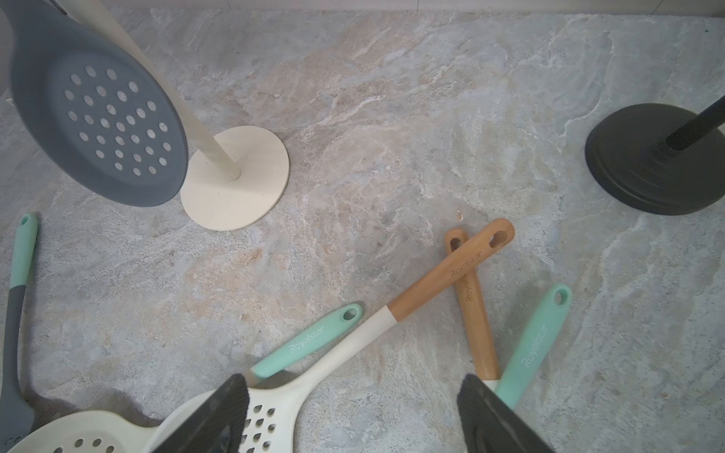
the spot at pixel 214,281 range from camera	28 centimetres
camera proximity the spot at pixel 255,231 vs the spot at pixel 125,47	the spot at pixel 125,47
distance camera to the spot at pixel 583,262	24 centimetres
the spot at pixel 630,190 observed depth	24 centimetres
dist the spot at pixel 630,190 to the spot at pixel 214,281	43 centimetres
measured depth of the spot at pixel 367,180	30 centimetres
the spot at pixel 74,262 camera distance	32 centimetres
